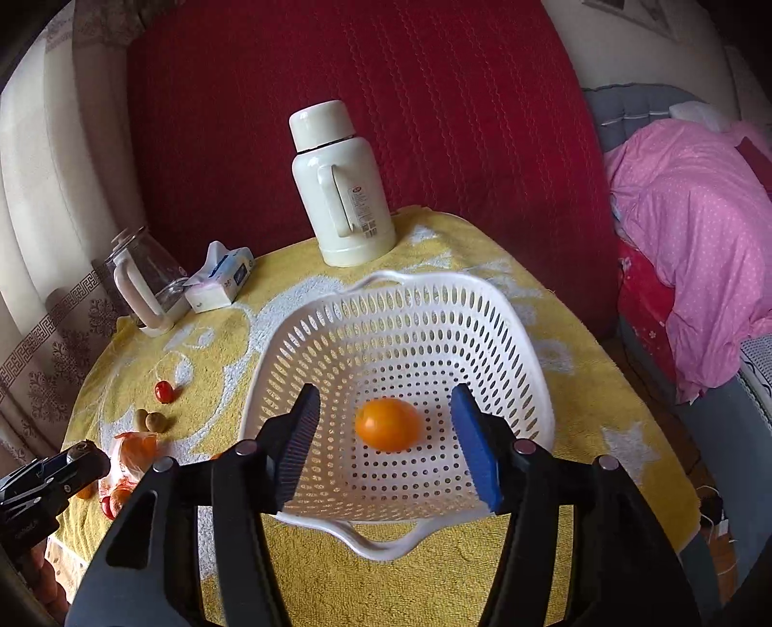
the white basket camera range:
0.243 m
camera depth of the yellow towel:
0.168 m
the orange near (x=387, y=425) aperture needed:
0.042 m
